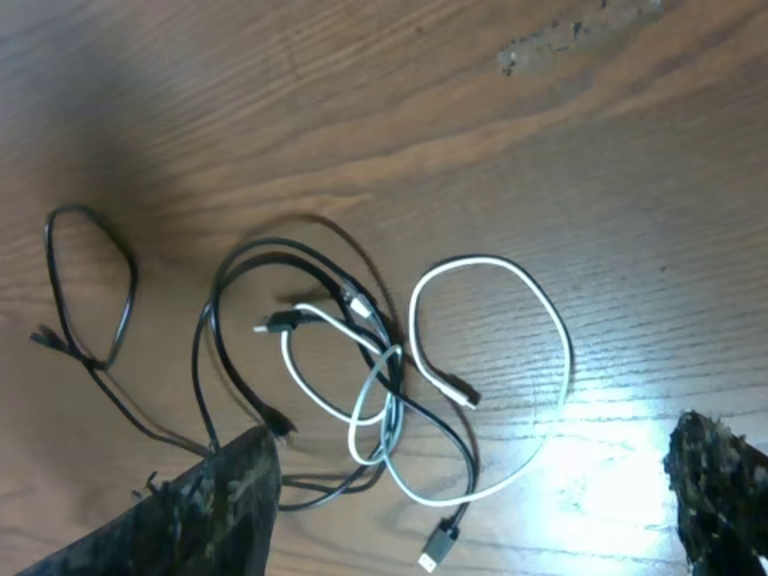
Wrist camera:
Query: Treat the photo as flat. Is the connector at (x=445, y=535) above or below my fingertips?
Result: Below
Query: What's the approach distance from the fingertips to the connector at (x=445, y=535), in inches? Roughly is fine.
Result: 7 inches
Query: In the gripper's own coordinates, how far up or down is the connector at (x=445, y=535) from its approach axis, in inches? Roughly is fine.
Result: Down: 9 inches
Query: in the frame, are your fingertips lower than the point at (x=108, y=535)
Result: No
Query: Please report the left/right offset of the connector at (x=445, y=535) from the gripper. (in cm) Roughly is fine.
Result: Left: 1 centimeter
